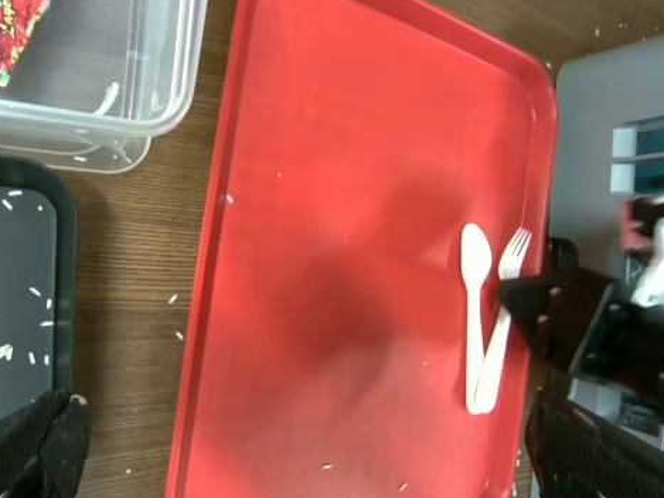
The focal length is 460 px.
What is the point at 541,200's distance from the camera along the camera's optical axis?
41.5 centimetres

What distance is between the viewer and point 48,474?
0.08m

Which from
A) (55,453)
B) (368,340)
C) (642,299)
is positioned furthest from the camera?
(368,340)

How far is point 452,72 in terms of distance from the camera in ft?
1.22

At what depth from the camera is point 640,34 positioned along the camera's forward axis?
508mm

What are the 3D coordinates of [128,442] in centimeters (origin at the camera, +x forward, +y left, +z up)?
(25.8, 11.8, -11.2)

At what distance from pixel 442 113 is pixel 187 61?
9.59 inches

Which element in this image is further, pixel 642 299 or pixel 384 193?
pixel 384 193

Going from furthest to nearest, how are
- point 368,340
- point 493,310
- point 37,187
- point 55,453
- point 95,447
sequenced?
point 493,310 → point 368,340 → point 95,447 → point 37,187 → point 55,453

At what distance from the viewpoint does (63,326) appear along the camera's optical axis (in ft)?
0.78

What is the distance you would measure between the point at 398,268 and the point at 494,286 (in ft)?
0.34

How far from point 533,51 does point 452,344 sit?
0.895 ft

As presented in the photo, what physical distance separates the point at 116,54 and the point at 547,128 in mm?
354

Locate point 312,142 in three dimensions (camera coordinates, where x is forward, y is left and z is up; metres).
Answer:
(0.310, 0.014, 0.072)

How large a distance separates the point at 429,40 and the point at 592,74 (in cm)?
16.5

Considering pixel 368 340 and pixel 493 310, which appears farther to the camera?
pixel 493 310

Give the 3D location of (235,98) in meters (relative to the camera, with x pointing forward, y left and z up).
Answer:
(0.283, 0.060, 0.093)

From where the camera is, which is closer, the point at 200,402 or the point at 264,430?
the point at 200,402

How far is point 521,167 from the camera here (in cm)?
41.5

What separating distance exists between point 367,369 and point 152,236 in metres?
0.18

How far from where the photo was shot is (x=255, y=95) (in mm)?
290

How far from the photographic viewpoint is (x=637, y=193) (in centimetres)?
38.4

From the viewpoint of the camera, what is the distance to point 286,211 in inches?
11.92
